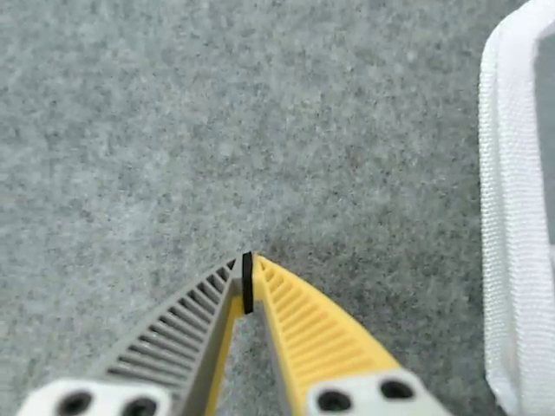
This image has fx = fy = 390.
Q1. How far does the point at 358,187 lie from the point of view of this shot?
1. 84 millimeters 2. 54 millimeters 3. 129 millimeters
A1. 3.

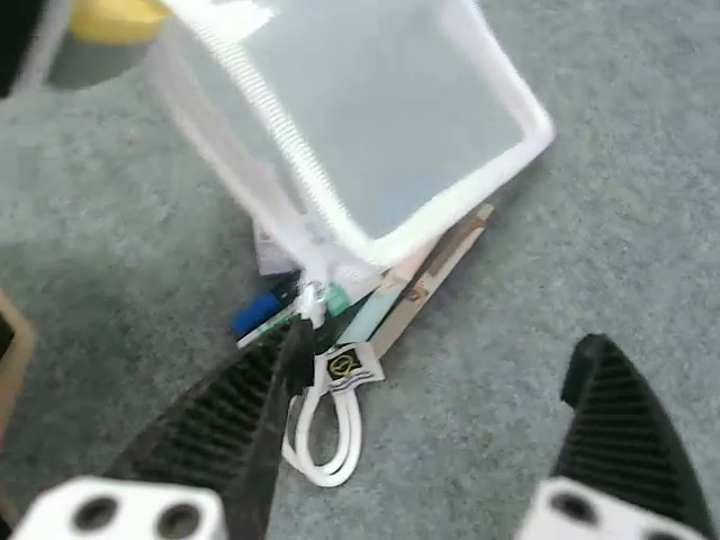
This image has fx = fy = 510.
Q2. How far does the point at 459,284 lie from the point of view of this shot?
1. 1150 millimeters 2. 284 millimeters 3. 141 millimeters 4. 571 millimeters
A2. 2.

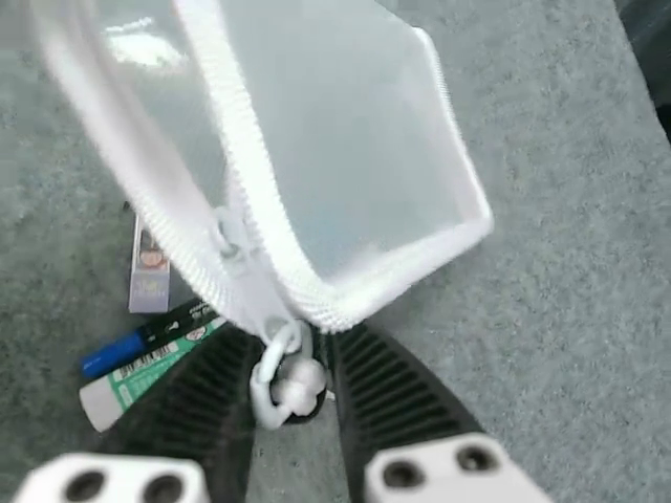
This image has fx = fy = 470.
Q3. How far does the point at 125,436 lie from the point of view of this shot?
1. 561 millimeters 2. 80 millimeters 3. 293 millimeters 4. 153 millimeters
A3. 2.

